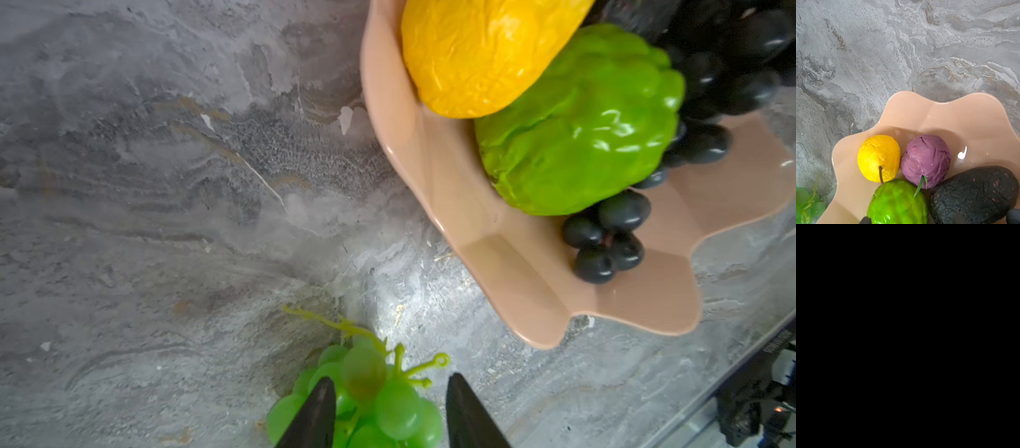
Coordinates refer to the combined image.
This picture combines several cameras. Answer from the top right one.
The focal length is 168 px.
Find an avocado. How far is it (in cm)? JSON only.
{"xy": [975, 193], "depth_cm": 15.3}
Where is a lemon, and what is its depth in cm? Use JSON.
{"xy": [879, 156], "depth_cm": 16.5}
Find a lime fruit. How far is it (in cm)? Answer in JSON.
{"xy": [897, 216], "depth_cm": 15.4}
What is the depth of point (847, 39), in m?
0.347
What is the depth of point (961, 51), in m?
0.263
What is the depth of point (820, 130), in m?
0.306
